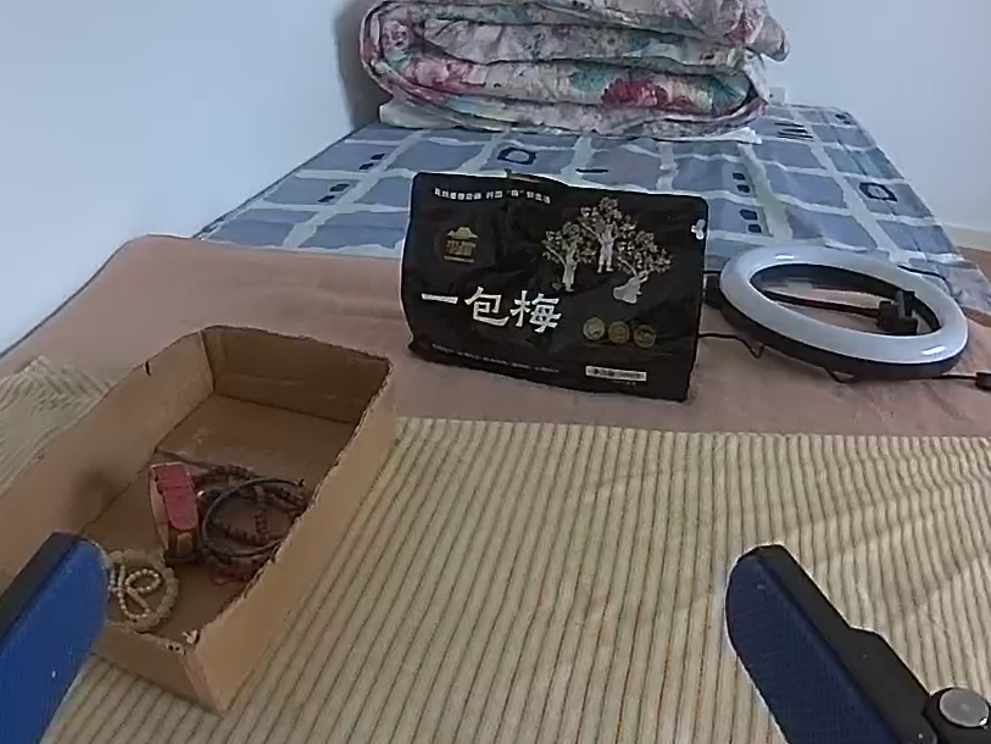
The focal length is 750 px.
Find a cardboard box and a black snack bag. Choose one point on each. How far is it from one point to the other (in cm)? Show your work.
Cardboard box: pixel (305, 412), depth ≈ 54.6 cm
Black snack bag: pixel (569, 286), depth ≈ 55.6 cm
Offset across the image ≈ 21.8 cm
Depth offset = 55.6 - 54.6 = 1.0 cm
Distance = √(offset across the image² + depth offset²) = √(21.8² + 1.0²) = 21.8 cm
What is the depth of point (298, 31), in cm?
116.2
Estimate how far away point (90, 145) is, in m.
0.763
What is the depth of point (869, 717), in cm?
6.5
